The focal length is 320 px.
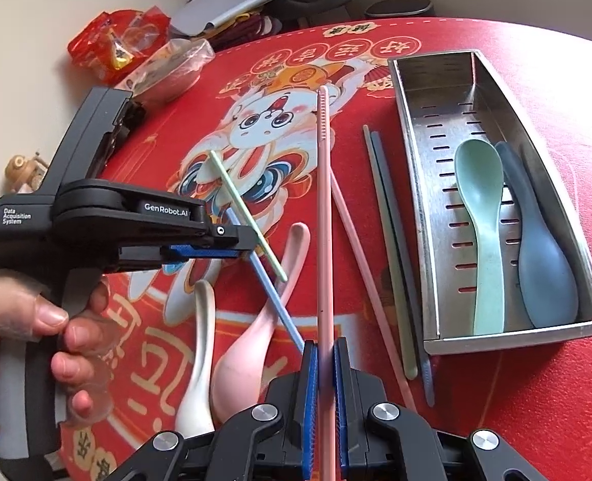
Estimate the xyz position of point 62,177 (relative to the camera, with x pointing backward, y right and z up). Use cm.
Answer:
(-12.8, -12.1, 3.6)

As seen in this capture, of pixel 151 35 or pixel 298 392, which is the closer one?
pixel 298 392

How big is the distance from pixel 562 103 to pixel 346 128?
0.23 meters

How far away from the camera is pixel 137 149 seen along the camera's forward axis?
51.4 centimetres

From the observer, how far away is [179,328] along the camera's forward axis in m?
0.24

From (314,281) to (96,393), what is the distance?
160 mm

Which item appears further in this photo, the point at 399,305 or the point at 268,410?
the point at 399,305

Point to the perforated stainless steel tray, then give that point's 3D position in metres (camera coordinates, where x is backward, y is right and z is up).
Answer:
[411,151], at (-0.191, 0.074, 0.060)

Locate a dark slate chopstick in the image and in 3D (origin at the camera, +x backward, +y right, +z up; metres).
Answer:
[404, 262], at (-0.190, 0.068, -0.013)

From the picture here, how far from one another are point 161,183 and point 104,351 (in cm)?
28.5

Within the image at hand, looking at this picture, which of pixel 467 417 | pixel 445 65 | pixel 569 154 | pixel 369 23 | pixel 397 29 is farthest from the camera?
pixel 369 23

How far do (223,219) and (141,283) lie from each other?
111mm

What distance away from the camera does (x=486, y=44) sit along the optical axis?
307 mm

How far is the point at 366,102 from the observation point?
308mm

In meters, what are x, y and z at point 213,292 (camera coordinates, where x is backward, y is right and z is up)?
(-0.246, -0.067, -0.040)

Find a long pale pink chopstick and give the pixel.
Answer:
(324, 223)

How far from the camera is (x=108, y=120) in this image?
0.15m

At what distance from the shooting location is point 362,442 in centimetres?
6.5

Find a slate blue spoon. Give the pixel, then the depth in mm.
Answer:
(542, 262), 133 mm

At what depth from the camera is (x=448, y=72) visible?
0.866 ft

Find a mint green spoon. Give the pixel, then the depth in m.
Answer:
[479,223], 0.168 m

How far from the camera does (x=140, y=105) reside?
1.973 feet
